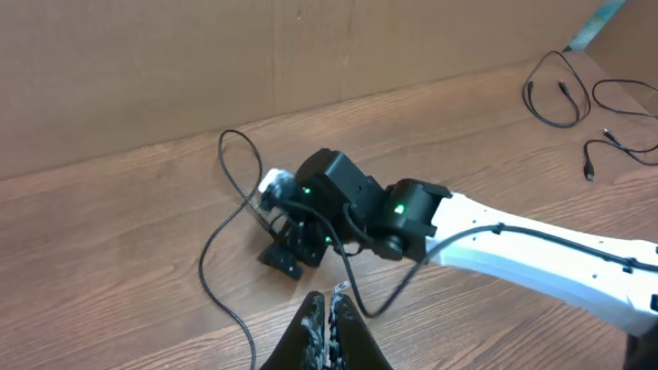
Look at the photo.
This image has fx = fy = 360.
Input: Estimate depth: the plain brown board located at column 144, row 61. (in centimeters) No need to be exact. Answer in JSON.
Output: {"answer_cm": 56}
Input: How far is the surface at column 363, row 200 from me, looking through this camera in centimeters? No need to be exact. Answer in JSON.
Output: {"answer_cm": 41}
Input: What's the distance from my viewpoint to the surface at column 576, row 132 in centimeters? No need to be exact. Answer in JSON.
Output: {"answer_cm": 82}
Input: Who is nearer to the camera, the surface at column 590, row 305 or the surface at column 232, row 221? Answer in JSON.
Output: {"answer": "surface at column 590, row 305"}
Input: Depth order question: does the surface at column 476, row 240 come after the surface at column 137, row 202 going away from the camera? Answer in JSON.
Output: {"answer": false}
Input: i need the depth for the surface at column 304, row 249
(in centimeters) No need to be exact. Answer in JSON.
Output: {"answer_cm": 49}
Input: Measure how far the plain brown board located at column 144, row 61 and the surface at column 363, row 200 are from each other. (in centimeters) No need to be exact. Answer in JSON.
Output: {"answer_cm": 41}
